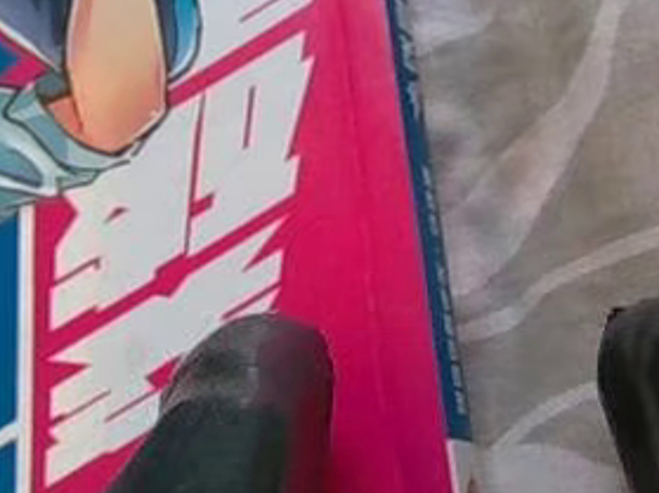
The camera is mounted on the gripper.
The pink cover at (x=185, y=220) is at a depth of 4.8 inches.
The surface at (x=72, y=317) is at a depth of 4.7 inches.
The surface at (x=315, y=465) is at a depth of 3.9 inches.
